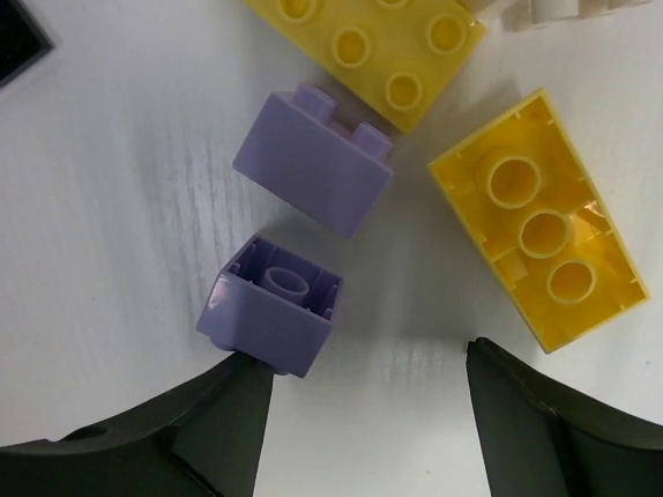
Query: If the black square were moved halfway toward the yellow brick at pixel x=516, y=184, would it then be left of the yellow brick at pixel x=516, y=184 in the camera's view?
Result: yes
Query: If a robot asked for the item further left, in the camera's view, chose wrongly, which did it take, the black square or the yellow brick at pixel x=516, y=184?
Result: the yellow brick
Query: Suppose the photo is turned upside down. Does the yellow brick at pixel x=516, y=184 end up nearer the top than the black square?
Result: yes
